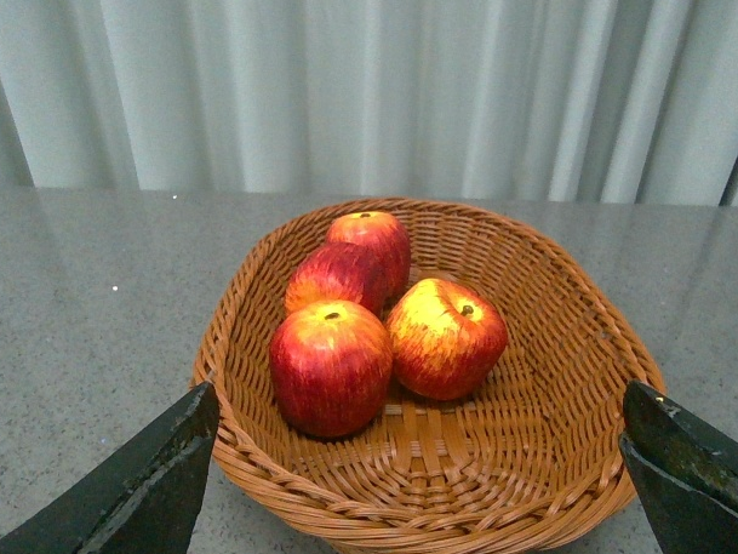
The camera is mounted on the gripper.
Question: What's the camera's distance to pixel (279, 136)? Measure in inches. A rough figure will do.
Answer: 25 inches.

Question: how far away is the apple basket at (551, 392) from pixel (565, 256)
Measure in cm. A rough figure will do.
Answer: 11 centimetres.

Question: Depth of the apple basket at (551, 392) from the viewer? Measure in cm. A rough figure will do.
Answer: 29 centimetres.

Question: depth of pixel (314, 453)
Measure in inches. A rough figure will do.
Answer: 10 inches.

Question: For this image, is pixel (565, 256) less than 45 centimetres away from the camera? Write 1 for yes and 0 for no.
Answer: 1

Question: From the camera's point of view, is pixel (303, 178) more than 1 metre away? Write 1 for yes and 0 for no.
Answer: 0

